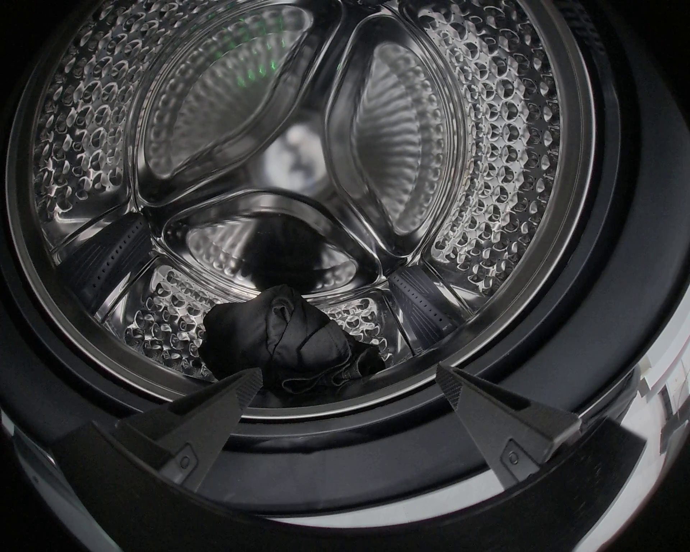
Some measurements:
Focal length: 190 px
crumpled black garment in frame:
yes
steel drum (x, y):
(302, 143)
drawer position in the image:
drawer not visible
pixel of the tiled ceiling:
tiled ceiling not found
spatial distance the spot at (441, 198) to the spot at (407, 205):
67 millimeters
